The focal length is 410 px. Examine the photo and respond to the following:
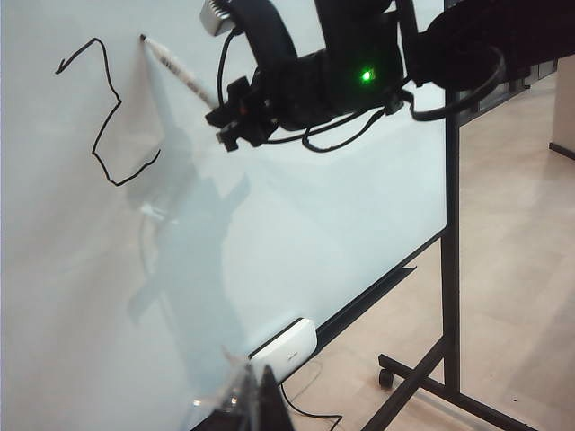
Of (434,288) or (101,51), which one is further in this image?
(434,288)

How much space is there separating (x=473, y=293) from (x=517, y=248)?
1.487 feet

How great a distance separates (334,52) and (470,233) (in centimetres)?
218.9

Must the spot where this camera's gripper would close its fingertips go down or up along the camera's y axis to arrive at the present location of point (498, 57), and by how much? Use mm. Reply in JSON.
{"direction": "up", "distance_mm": 142}

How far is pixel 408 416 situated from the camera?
4.259ft

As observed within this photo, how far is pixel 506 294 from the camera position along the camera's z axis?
5.763 ft

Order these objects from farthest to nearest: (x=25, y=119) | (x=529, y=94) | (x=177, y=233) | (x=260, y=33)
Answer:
(x=529, y=94)
(x=177, y=233)
(x=25, y=119)
(x=260, y=33)

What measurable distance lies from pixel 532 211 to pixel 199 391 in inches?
93.07

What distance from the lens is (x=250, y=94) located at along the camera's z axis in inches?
13.92

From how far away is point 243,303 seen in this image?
0.59 meters

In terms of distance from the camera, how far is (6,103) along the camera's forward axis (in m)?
0.36

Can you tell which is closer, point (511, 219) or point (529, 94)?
point (511, 219)

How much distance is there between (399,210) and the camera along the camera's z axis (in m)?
0.83

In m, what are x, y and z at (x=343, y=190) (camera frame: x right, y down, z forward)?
(0.083, -0.044, 0.699)

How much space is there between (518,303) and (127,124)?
1.73 metres

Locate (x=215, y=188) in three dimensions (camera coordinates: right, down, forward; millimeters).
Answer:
(-102, -36, 519)

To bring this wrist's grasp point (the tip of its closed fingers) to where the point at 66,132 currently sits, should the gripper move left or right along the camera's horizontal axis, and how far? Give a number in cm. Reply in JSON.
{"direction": "left", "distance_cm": 21.0}

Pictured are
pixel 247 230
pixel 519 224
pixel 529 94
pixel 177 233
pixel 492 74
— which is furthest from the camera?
pixel 529 94

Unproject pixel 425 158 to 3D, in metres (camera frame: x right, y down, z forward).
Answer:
(0.275, -0.123, 0.864)

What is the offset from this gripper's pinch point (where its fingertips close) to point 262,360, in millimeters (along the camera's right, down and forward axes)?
(-39, 176, 511)

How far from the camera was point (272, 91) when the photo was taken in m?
0.35

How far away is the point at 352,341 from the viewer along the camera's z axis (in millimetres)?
1640

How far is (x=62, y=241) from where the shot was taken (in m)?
0.41

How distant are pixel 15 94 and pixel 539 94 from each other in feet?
18.24

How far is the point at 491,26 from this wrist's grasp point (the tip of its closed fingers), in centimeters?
27.3

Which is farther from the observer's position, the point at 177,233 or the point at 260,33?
the point at 177,233

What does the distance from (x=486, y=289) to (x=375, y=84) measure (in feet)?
5.71
